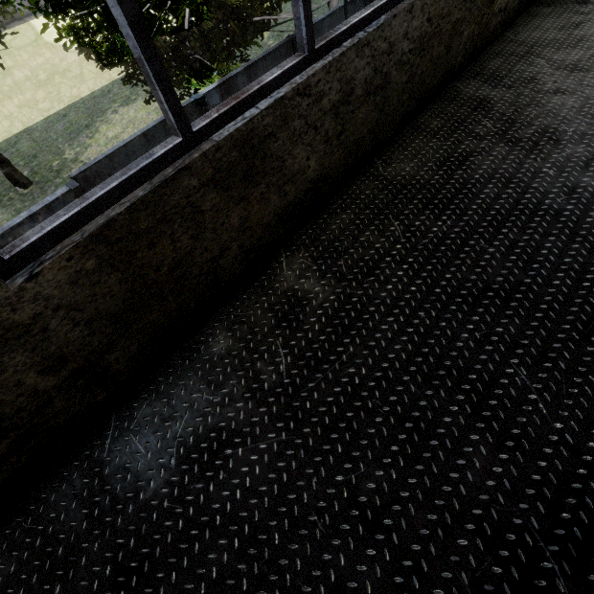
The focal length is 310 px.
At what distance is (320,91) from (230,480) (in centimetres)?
219

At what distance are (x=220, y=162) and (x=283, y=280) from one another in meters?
0.85

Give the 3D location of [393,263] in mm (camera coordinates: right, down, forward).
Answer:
(633, -216, 2028)

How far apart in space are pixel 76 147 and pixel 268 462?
1878 centimetres

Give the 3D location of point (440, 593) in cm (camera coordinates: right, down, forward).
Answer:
(53, 110, 113)

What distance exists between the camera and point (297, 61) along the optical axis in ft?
5.59

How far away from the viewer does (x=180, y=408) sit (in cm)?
171

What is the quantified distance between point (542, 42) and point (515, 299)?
3.49 m

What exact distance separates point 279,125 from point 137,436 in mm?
1889

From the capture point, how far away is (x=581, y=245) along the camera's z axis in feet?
6.12

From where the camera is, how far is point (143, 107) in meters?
16.1

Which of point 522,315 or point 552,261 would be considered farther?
point 552,261

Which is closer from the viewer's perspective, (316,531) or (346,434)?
(316,531)

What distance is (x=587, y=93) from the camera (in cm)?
271

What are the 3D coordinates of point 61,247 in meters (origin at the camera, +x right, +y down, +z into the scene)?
(-0.93, -0.19, 1.21)

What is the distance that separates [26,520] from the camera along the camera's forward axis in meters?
1.51

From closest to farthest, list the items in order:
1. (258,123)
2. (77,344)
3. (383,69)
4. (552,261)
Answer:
(77,344)
(258,123)
(552,261)
(383,69)

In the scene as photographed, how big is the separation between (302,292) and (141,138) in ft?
17.6

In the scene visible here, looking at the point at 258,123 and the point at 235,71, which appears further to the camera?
the point at 235,71

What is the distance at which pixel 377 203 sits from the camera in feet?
7.81

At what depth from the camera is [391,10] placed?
2.08 m

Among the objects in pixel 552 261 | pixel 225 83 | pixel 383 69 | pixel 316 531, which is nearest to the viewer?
pixel 316 531

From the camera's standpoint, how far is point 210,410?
5.50 ft
